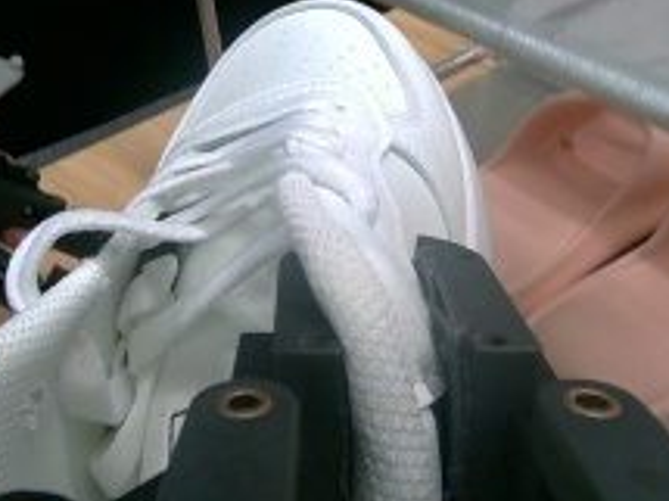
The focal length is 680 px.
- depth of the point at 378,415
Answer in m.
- ~0.078 metres.
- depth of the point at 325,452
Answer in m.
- ~0.077 metres.
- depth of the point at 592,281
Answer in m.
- ~0.355 metres.
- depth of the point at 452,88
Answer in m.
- ~0.542 metres.
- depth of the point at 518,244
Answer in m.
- ~0.378 metres.
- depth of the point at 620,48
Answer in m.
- ~0.228 metres.
